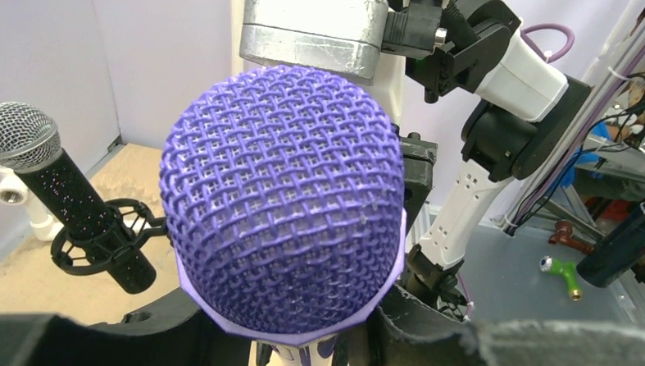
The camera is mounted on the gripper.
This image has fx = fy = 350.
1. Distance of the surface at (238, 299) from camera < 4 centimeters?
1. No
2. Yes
1.
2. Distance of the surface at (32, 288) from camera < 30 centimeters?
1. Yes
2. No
2.
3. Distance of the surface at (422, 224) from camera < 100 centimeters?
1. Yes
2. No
1.
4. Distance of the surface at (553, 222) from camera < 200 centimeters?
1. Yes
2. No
1.
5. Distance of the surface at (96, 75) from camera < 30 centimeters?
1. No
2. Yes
1.
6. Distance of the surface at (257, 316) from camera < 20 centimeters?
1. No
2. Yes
2.
